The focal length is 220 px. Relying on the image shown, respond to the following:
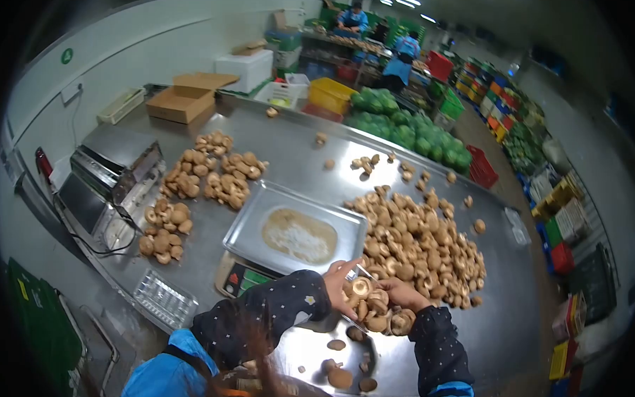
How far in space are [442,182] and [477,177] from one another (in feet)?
5.340

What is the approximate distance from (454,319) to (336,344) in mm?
430

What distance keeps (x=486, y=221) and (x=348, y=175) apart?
812 millimetres

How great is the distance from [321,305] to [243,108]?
1111 millimetres

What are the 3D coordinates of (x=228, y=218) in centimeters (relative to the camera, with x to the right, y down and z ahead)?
(-28.9, 6.6, 66.4)

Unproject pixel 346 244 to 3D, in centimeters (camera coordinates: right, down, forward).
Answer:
(7.8, 12.2, 56.9)

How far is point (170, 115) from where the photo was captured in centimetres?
89.0

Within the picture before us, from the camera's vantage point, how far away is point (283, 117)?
3.573 ft

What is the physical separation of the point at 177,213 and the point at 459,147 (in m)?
2.348

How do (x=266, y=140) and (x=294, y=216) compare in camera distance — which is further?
(x=266, y=140)

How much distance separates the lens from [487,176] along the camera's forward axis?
219.6 centimetres

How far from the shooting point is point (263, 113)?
108.6cm

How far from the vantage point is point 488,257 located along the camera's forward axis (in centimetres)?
75.3

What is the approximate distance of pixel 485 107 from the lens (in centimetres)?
553.1

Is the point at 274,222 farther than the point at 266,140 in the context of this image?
No

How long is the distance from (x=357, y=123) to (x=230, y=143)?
1600 mm

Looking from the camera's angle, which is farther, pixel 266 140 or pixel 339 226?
pixel 266 140

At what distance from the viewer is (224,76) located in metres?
1.144

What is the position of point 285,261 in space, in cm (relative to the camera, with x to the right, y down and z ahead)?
(-7.9, 15.3, 50.7)

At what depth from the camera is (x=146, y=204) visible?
592 mm

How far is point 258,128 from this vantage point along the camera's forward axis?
3.448 feet
